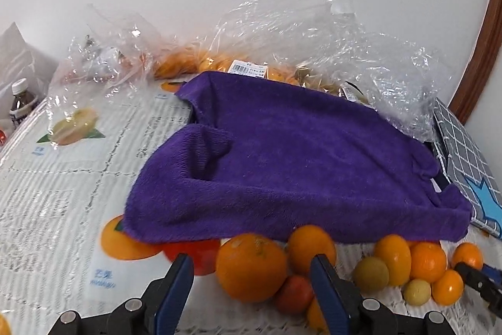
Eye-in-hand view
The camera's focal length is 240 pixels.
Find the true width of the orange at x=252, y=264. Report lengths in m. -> 0.039
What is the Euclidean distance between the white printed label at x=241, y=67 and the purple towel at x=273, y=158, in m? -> 0.200
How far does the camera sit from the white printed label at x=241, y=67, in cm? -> 33.3
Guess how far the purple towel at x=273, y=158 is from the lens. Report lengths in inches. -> 9.0
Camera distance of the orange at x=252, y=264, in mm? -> 123
